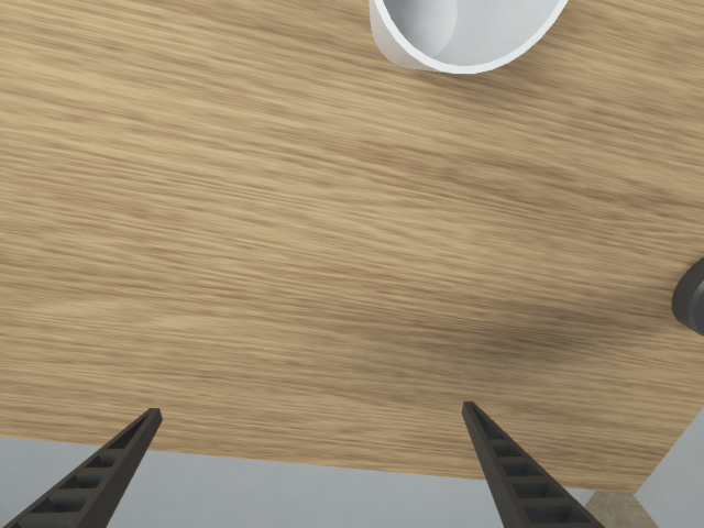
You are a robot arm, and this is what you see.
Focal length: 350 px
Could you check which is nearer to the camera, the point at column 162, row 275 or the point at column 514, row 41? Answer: point at column 514, row 41
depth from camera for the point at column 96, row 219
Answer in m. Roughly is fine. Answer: 0.27
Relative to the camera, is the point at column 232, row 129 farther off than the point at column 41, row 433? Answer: nope
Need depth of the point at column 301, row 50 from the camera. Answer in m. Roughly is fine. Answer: 0.24
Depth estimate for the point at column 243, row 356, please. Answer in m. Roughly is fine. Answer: 0.33
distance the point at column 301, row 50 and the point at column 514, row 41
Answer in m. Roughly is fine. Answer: 0.14
